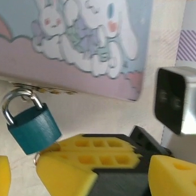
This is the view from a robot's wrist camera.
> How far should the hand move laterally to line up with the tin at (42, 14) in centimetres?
left 1.6
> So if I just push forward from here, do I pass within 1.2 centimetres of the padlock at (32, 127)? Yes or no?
No
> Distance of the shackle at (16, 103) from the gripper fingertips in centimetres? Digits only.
10.6
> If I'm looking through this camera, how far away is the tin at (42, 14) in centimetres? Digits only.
9.2
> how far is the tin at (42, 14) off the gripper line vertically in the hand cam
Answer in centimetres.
up 5.7
